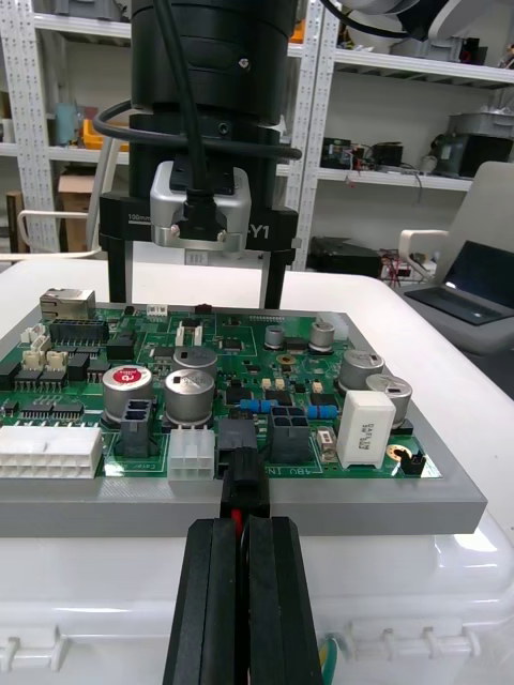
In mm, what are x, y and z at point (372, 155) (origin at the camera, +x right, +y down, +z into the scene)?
(763, -1193, 2685)

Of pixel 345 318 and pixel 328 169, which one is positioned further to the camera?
pixel 328 169

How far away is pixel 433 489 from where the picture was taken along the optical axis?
0.133 m

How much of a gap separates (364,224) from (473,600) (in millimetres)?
2926

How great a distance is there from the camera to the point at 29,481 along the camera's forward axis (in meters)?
0.127

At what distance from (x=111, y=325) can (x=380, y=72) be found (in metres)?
2.818

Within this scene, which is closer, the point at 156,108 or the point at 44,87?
the point at 156,108

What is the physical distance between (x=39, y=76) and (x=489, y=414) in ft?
8.297

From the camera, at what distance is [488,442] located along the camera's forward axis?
1.324ft

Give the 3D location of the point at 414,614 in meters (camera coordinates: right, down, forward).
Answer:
(0.057, 0.097, 0.147)

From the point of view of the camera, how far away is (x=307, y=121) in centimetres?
228.9

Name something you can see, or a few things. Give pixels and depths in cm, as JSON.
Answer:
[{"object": "black socket", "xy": [237, 437], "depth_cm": 13.6}, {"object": "white relay block", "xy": [364, 426], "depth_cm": 13.3}, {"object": "small black plug", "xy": [243, 477], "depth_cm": 11.4}]

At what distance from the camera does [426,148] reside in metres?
2.800

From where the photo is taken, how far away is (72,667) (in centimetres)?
15.9

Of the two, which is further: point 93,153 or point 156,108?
point 93,153

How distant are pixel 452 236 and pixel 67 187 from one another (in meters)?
1.941

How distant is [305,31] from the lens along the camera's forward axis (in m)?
2.120

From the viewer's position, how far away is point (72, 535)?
0.128 meters
